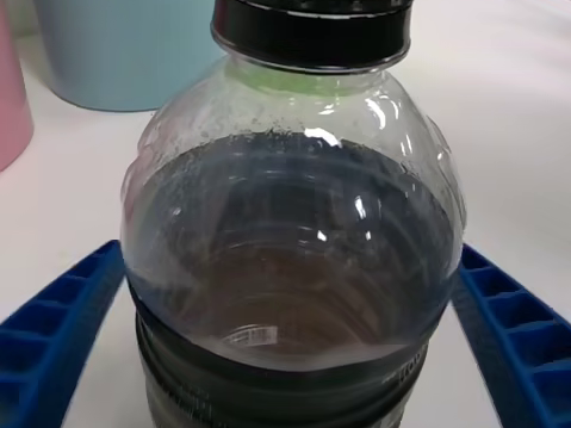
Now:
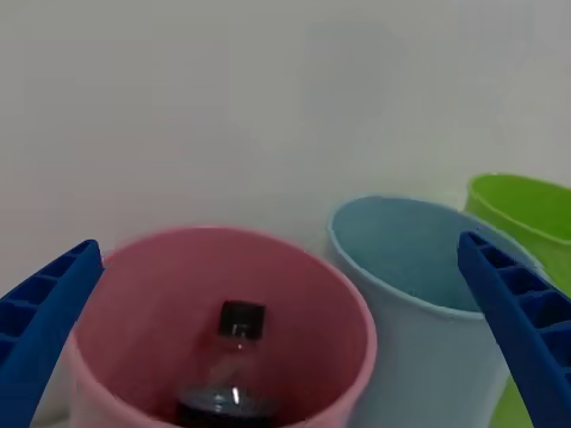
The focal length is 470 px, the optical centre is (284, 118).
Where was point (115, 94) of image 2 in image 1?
out of view
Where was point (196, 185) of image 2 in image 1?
out of view
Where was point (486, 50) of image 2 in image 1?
out of view
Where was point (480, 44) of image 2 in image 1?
out of view
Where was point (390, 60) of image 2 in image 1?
out of view
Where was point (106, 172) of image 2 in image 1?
out of view
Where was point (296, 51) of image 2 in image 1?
out of view
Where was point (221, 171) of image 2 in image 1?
out of view
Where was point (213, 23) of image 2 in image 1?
out of view
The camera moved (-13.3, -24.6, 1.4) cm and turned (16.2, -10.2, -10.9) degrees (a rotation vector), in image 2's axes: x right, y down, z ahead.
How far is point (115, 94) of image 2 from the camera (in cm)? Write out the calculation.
Same point in image 1: out of view, so can't triangulate
Estimated depth ≈ 33.7 cm
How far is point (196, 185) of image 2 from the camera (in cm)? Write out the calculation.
Same point in image 1: out of view, so can't triangulate
Estimated depth ≈ 39.6 cm
